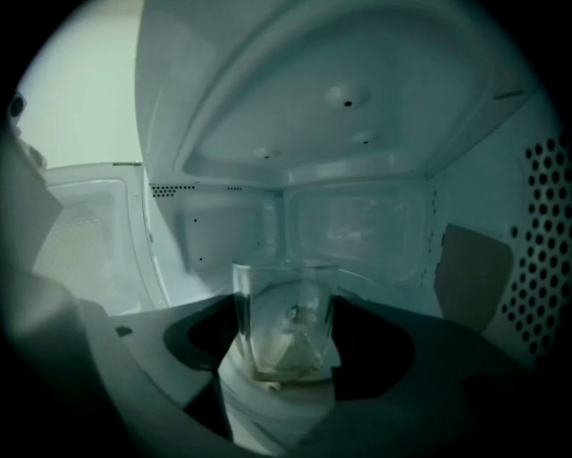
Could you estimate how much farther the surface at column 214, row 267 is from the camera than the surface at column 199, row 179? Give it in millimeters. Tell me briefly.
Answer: 46 millimeters behind.
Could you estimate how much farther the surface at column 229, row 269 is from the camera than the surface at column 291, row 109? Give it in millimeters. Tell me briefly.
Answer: 149 millimeters behind.
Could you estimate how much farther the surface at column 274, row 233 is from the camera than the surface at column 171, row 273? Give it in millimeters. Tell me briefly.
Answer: 168 millimeters behind.
